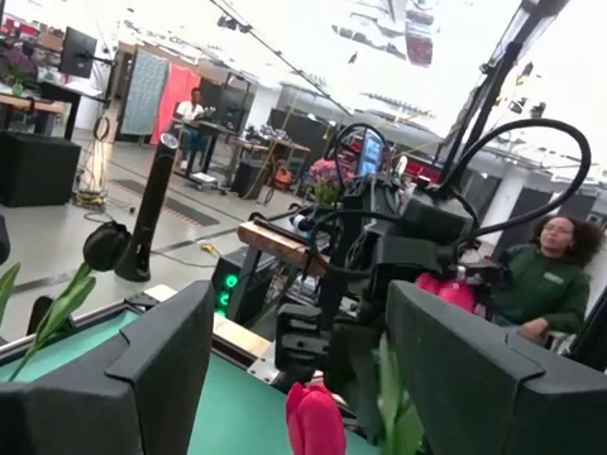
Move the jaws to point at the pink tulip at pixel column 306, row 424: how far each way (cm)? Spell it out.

Right: one centimetre, down: eleven centimetres.

